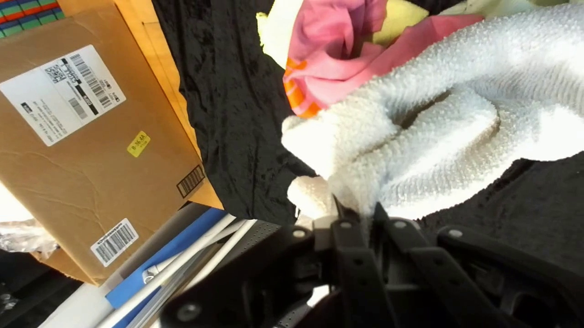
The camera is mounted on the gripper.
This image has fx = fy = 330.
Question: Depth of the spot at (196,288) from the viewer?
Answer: About 9.3 centimetres from the camera.

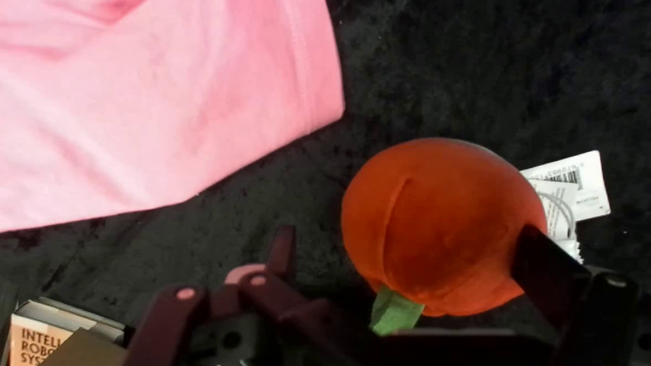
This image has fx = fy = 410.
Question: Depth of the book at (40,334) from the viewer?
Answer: About 68.0 centimetres from the camera.

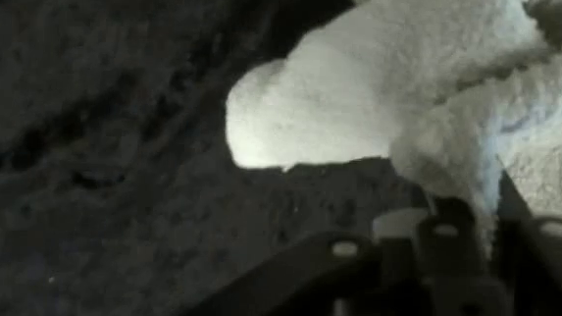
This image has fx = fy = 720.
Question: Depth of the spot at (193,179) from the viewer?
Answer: About 26.1 centimetres from the camera.

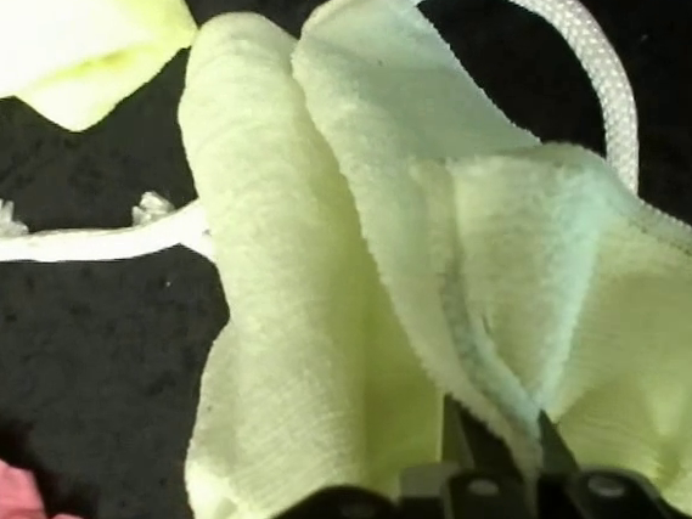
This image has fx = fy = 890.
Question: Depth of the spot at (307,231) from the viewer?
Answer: About 18.5 centimetres from the camera.

